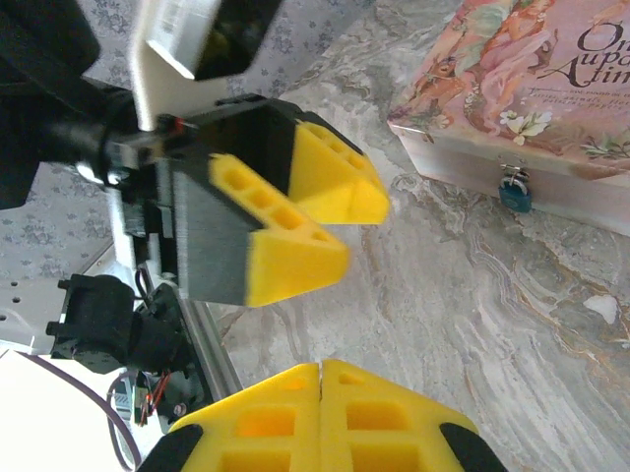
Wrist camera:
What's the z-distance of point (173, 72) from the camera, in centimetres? 16.3
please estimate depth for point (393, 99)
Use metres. 0.488
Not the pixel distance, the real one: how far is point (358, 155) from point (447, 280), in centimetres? 19.2
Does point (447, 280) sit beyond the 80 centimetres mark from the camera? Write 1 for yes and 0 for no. 0
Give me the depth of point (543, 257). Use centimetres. 31.3
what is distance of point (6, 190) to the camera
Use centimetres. 19.6
